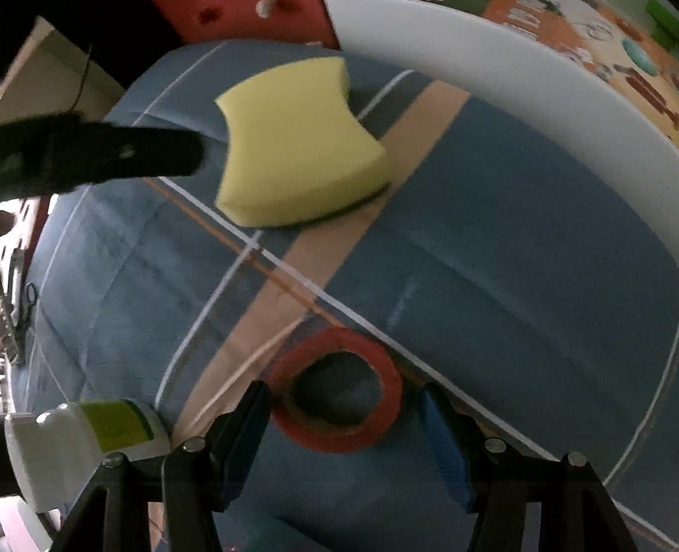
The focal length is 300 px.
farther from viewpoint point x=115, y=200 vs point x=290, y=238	point x=115, y=200
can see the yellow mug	No.
